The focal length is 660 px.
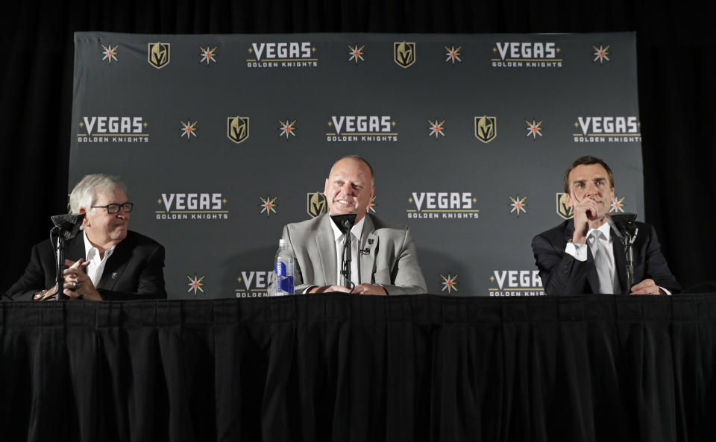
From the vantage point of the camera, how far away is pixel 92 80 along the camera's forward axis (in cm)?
361

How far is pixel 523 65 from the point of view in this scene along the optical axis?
12.0 feet

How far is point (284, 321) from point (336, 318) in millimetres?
122

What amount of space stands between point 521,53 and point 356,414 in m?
2.73

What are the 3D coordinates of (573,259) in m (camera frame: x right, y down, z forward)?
(0.92, 0.17, 2.82)

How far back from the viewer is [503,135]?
3598 millimetres

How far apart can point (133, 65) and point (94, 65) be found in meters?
0.21

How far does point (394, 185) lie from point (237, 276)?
37.8 inches

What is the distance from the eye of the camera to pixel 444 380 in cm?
148

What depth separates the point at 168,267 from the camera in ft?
11.4

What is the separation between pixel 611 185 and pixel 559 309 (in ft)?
6.12

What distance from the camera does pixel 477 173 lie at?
140 inches

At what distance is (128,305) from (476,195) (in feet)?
7.68

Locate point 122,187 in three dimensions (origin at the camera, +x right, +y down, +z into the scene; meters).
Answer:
(-1.08, -0.15, 3.04)

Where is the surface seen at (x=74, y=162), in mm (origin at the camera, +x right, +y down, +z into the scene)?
(-1505, -313, 3506)

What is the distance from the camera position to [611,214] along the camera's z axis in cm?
207

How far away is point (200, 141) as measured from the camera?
3.59 meters

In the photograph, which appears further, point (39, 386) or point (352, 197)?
point (352, 197)

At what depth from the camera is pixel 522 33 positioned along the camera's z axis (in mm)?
3760

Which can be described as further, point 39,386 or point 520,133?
point 520,133

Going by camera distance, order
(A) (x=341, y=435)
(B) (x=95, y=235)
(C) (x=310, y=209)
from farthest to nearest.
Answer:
1. (C) (x=310, y=209)
2. (B) (x=95, y=235)
3. (A) (x=341, y=435)

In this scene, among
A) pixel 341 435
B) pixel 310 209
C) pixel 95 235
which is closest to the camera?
pixel 341 435
